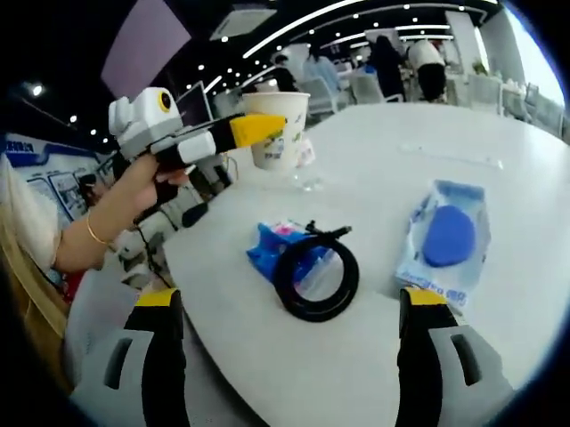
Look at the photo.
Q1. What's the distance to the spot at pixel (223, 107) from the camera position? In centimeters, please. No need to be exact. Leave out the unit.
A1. 410

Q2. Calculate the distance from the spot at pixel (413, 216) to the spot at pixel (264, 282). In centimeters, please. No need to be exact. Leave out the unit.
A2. 25

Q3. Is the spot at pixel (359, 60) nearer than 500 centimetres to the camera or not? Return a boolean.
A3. True

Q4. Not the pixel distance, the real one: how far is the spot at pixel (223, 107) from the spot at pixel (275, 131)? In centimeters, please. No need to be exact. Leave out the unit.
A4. 497

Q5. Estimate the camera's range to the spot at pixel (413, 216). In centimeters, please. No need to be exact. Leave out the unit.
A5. 24

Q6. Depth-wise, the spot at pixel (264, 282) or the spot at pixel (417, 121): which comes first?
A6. spot at pixel (264, 282)

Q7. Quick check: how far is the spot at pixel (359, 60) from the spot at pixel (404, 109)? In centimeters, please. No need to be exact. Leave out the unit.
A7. 303

